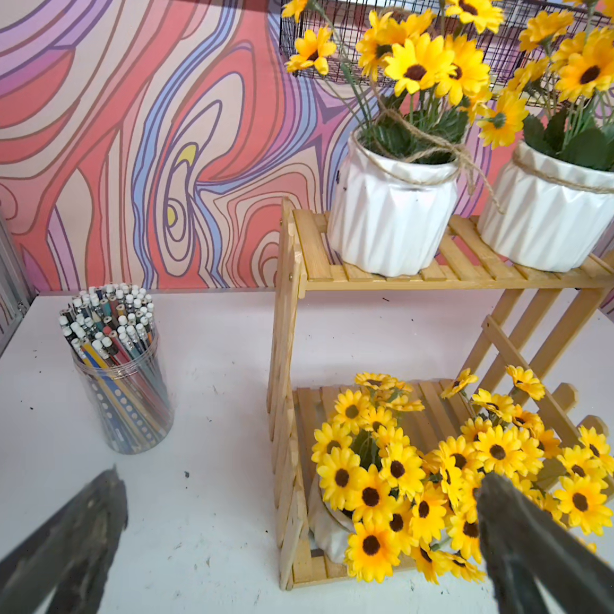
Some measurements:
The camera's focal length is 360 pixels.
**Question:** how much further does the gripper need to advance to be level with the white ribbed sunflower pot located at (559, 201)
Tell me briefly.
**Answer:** Roughly 20.6 cm.

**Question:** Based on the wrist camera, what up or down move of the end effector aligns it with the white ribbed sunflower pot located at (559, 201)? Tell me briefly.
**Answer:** That's 2.3 cm up, gripper frame.

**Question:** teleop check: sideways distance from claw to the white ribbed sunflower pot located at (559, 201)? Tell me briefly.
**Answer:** From here, 20.1 cm to the right.

